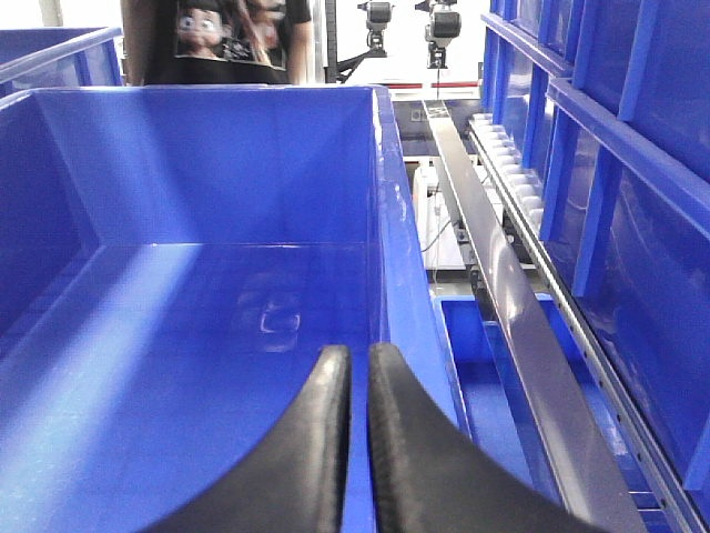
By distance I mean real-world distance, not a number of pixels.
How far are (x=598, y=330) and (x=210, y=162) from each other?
0.394 metres

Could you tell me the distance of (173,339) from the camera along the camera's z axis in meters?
0.465

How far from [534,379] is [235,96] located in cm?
36.3

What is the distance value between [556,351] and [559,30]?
0.402 meters

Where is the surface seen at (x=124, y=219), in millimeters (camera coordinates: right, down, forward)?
(-245, -32, 591)

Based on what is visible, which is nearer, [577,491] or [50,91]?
[577,491]

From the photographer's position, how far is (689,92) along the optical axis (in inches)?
13.38

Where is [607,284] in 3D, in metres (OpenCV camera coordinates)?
(0.204, 0.029, 0.447)

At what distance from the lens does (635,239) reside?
0.401 meters

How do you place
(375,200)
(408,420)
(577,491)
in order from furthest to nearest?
(375,200) > (577,491) > (408,420)

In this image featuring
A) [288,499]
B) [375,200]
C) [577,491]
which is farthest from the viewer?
[375,200]

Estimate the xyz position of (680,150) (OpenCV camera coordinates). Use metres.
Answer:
(0.204, -0.062, 0.348)

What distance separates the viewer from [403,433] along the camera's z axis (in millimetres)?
81

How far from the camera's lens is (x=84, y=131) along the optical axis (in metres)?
0.542

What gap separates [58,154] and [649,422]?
56.5 centimetres

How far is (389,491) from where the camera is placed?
0.074 m

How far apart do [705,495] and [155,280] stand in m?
0.470

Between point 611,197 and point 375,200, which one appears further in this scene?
point 611,197

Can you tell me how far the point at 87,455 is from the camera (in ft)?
1.186

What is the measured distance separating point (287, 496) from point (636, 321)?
399mm

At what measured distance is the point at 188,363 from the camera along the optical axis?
439 mm

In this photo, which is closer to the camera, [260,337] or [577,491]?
[577,491]

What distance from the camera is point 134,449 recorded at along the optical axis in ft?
1.201
